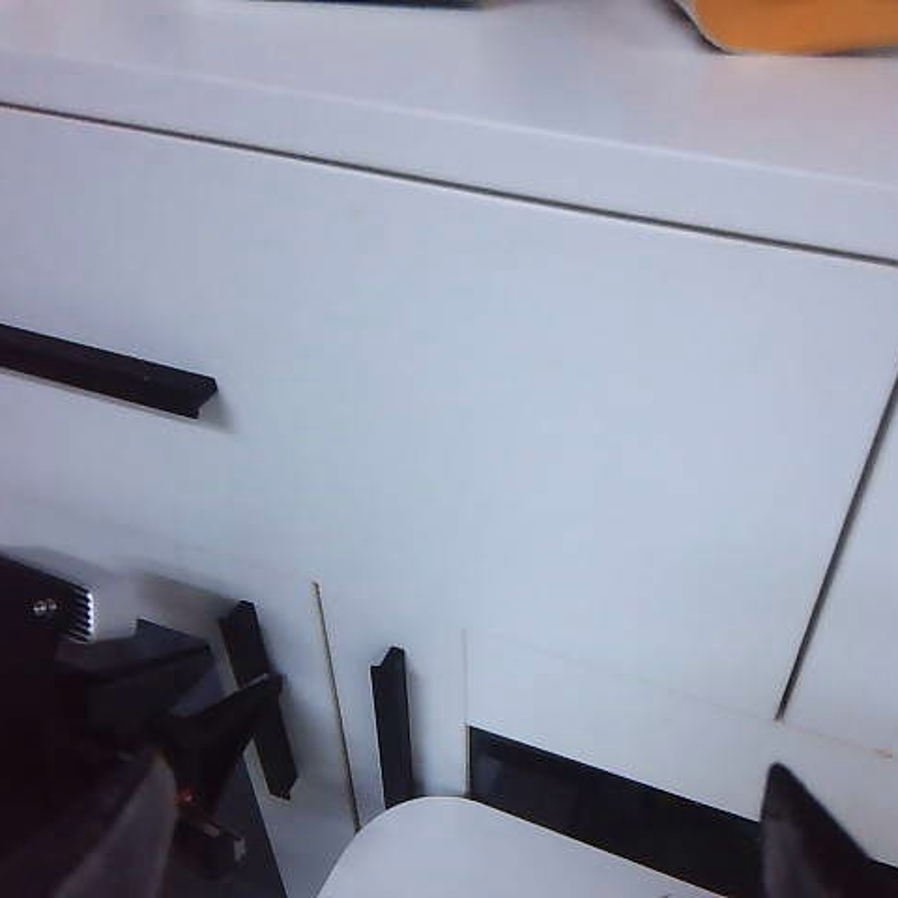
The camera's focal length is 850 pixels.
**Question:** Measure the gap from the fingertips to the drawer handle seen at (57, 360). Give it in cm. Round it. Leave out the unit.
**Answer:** 29

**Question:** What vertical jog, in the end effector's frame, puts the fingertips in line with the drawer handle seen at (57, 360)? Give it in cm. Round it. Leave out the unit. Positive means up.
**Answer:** -6

